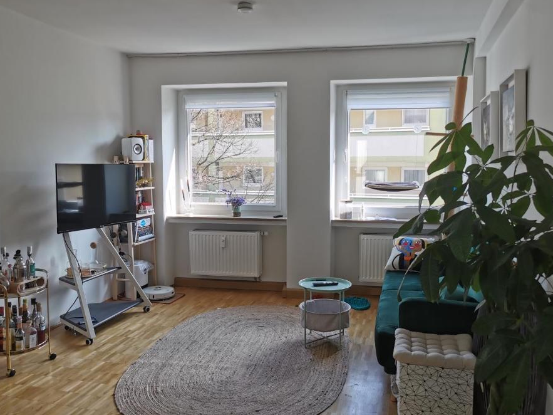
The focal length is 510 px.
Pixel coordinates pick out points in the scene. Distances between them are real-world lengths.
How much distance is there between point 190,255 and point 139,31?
2467 millimetres

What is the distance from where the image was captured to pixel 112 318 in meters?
4.49

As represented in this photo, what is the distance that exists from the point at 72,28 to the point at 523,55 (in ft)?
11.4

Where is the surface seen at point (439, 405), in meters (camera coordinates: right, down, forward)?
(0.83, 1.00, 2.61)

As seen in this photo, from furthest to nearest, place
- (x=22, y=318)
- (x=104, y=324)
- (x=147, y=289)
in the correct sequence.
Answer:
(x=147, y=289) → (x=104, y=324) → (x=22, y=318)

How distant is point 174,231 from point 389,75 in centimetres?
290

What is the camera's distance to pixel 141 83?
5.49m

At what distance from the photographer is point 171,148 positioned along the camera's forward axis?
18.8 ft

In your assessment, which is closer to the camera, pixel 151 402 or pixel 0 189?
pixel 151 402

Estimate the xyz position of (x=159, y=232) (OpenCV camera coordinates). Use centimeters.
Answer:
(-128, 28, 559)

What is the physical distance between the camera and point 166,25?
13.6 ft

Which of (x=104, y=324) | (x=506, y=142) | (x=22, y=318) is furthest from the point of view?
(x=104, y=324)

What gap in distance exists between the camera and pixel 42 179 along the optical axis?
4.16 m

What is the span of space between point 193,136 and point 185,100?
0.41 meters

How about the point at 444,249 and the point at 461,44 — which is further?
the point at 461,44

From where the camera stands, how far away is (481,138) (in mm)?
4178

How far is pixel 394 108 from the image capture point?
5.33m

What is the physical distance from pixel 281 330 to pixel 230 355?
0.65 m

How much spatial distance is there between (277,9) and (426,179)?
98.5 inches

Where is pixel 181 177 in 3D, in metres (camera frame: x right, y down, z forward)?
(-1.09, -0.35, 5.88)

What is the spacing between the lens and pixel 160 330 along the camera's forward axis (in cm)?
431

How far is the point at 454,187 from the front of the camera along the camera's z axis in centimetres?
189

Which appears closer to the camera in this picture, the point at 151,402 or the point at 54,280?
the point at 151,402
